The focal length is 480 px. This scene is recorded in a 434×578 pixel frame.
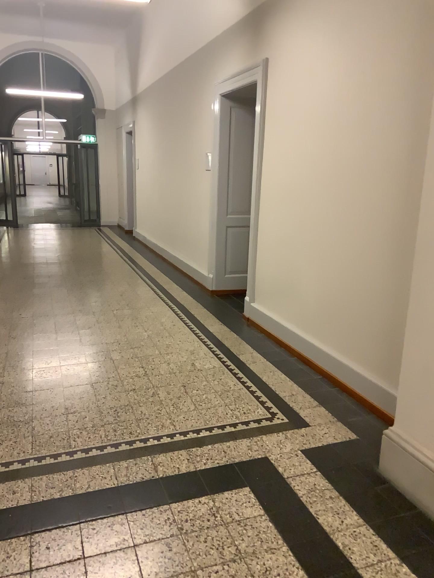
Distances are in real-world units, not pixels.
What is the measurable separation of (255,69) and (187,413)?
10.7 ft

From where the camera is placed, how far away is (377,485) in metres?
2.39

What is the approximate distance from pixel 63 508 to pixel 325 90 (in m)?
3.17

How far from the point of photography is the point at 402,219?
285 cm

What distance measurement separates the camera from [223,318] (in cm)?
495

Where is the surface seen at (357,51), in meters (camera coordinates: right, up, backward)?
(0.93, 1.53, -3.18)

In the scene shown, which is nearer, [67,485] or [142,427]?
[67,485]

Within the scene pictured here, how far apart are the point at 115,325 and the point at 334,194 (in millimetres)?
2399

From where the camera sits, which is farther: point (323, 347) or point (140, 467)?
point (323, 347)

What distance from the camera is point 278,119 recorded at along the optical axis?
4219 millimetres

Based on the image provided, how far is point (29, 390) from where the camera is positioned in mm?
3270

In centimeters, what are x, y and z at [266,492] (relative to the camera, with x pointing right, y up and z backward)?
(24, -101, -231)

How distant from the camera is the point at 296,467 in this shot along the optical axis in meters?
2.51

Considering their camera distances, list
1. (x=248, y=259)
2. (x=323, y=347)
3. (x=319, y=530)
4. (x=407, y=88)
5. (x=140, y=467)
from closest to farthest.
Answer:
1. (x=319, y=530)
2. (x=140, y=467)
3. (x=407, y=88)
4. (x=323, y=347)
5. (x=248, y=259)

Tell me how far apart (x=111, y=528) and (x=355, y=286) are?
2.16 metres

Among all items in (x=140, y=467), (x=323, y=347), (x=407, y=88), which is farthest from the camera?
(x=323, y=347)

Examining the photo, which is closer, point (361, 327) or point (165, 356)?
point (361, 327)

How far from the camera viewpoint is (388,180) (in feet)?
9.65

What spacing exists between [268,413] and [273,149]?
2411 mm

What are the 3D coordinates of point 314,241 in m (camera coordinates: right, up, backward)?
(0.78, 0.33, -3.81)

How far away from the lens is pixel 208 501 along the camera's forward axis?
2.23m

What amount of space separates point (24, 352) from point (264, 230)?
2387 mm

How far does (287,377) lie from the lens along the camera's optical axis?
11.9ft
